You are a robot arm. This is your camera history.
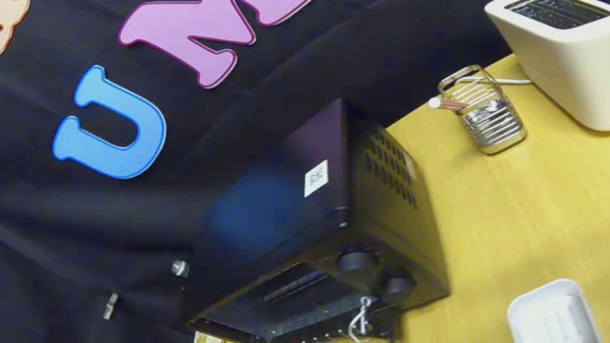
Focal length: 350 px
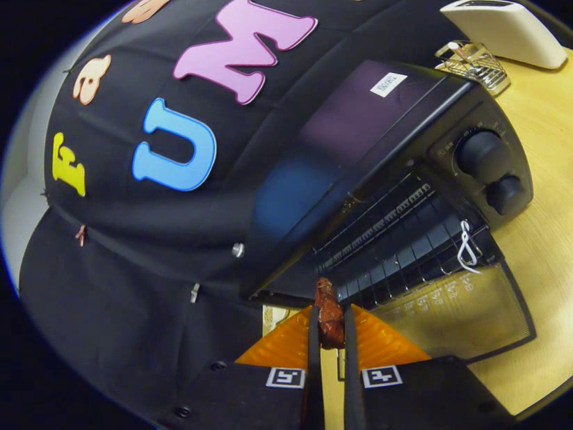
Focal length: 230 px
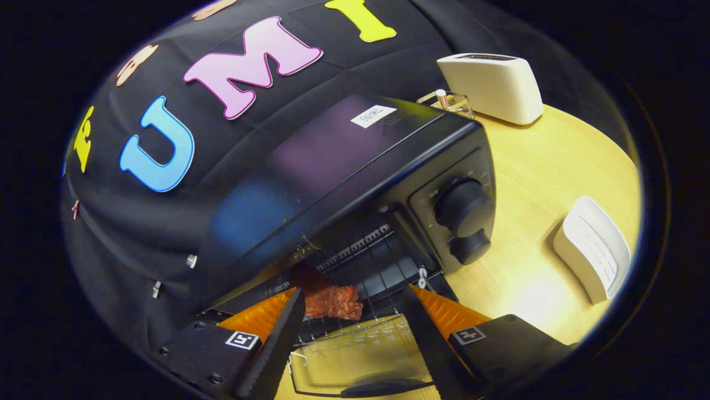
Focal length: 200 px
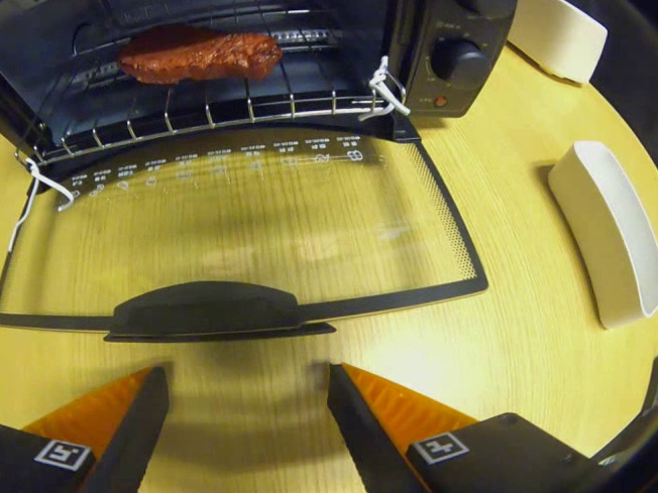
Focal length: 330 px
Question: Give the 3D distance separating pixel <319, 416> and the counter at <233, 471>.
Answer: I get 2.3in.

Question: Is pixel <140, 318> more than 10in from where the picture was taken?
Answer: No.

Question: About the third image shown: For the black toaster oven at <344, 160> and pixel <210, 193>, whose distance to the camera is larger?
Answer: It's pixel <210, 193>.

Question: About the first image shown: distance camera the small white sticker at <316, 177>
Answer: About 13.7in from the camera.

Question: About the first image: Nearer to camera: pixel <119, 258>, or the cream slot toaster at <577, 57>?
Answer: The cream slot toaster at <577, 57> is closer to the camera.

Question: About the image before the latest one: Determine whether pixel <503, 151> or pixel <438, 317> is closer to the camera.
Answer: Pixel <438, 317> is the nearer one.

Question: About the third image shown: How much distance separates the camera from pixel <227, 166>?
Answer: 20.1in, roughly.

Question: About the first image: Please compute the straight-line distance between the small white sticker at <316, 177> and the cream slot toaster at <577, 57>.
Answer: Estimated: 11.9in.

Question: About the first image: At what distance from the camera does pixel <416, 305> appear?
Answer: Around 13.8in.

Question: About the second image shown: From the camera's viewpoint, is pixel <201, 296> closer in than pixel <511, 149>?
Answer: No.

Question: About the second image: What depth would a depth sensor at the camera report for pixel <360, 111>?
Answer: Roughly 6.7in.

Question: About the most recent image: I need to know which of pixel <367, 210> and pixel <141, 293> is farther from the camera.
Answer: Pixel <367, 210> is the more distant one.

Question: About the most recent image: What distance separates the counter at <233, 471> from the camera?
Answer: Somewhere near 5.2in.

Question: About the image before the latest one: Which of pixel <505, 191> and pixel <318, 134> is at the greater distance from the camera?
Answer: Pixel <505, 191> is farther.

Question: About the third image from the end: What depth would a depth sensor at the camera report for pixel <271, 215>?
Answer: Somewhere near 10.7in.

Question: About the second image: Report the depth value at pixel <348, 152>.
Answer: 6.4in.

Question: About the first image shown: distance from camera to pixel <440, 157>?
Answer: The camera is 20.2in from pixel <440, 157>.

